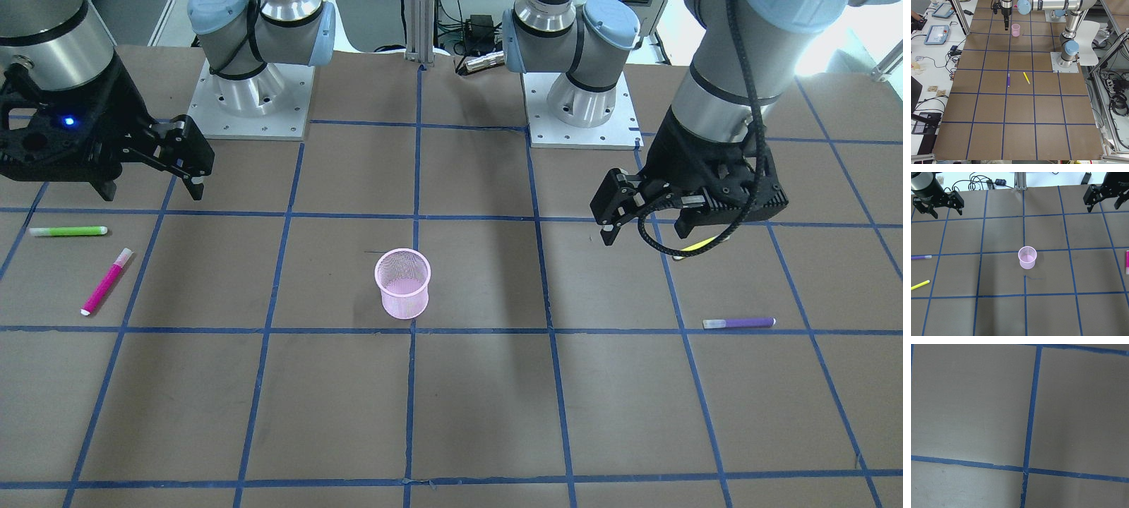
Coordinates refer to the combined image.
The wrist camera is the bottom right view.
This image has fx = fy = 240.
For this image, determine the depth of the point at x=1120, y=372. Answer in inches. 19.0in
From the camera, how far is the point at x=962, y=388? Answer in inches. 18.2in
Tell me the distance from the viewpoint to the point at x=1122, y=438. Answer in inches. 19.0in
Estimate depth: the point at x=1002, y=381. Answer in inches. 18.4in
